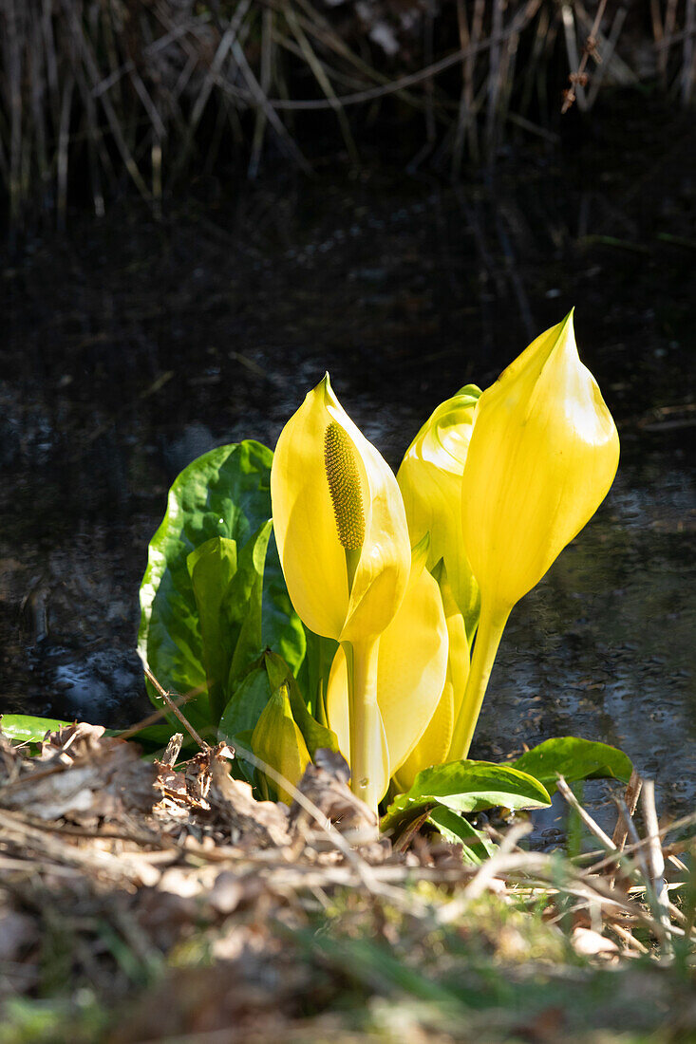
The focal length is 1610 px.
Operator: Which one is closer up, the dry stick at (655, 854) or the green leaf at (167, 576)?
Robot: dry stick
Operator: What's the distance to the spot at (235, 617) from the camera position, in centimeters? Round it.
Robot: 96
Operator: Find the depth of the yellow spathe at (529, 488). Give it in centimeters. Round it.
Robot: 85
